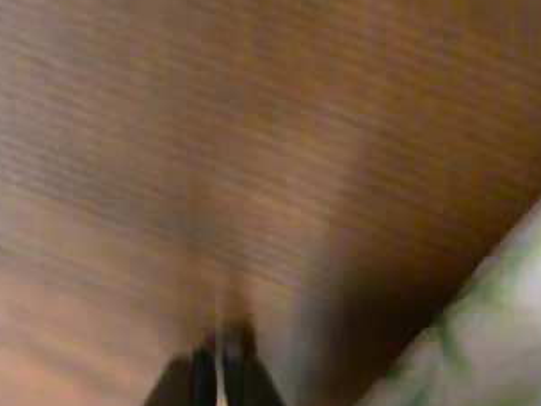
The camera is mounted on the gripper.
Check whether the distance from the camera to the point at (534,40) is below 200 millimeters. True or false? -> true
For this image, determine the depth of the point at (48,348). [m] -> about 0.101 meters
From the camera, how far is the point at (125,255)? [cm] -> about 9.1 centimeters
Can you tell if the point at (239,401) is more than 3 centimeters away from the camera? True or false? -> true
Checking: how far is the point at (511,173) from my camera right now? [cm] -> about 8.1 centimeters
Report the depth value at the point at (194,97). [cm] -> about 7.9 centimeters
